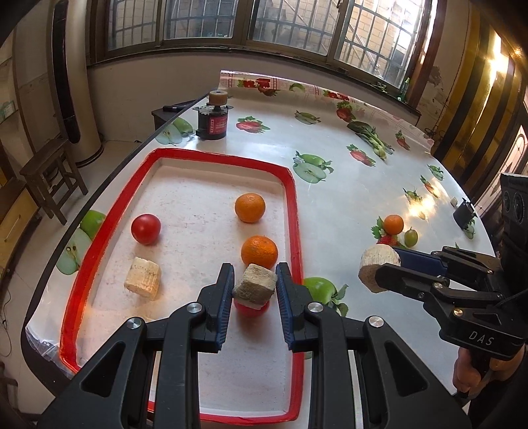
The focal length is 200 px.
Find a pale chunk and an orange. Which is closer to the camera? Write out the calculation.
Pale chunk: pixel (144, 276), depth ~ 14.9 cm
Orange: pixel (259, 250), depth ~ 18.5 cm
Depths: 14.9 < 18.5
Closer to the camera: pale chunk
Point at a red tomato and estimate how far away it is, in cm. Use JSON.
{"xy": [145, 228], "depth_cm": 18.3}
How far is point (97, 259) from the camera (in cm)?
15.7
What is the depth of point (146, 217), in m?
0.19
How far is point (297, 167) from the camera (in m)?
0.34
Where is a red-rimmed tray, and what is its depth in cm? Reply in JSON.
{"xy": [193, 169], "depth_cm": 28.7}
